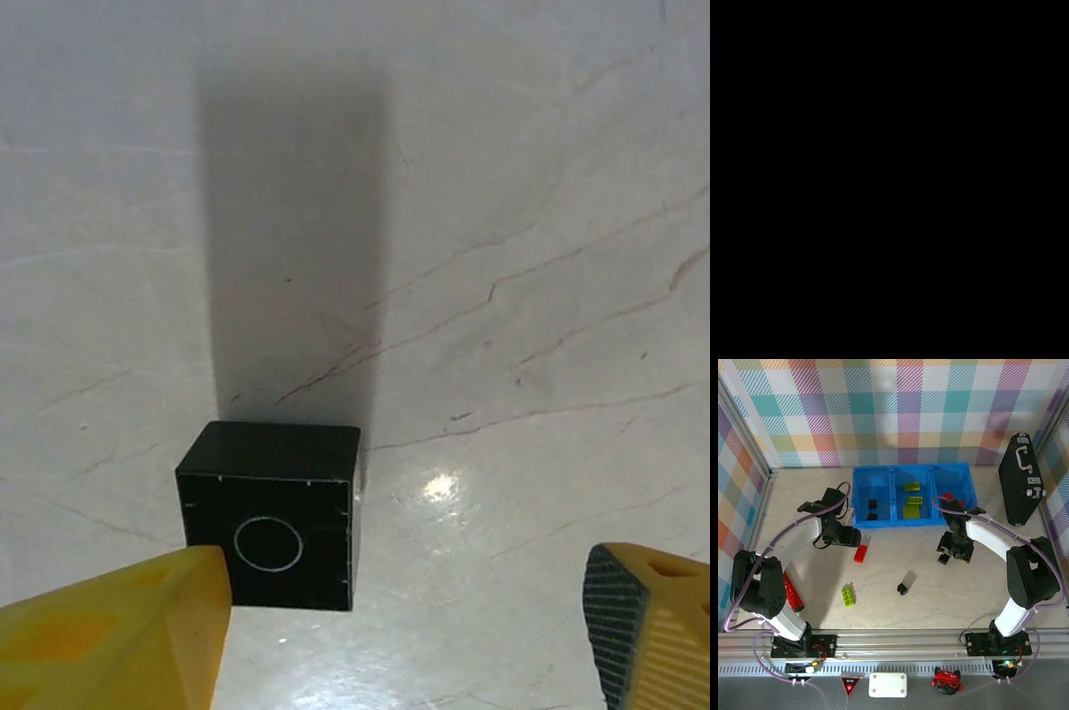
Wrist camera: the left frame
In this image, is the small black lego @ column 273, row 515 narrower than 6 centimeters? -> yes
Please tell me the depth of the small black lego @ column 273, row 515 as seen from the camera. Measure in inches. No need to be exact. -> 4 inches
